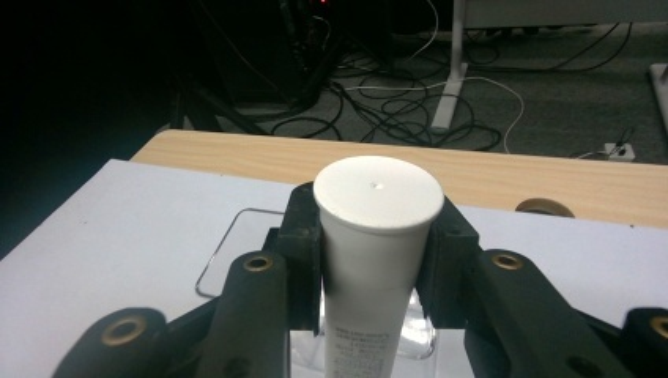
<question>Pixel column 432, row 44 is further than pixel column 654, row 163 by how much? Roughly is fine.</question>
<answer>0.8 m more distance.</answer>
<question>What's the z-distance of pixel column 629, row 46 from the camera? Roughly is fine.</question>
<answer>It's about 1.5 m away.</answer>
<question>Is pixel column 486, row 95 farther from the camera than pixel column 512, row 38, or is it the other way around?</question>
<answer>Pixel column 512, row 38 is farther.</answer>
<question>Could you estimate how far pixel column 103, row 200 is from the camera? Roughly is fine.</question>
<answer>Roughly 0.4 m from the viewpoint.</answer>
<question>What depth does the camera see pixel column 629, row 292 at? Roughly is fine.</question>
<answer>0.2 m.</answer>
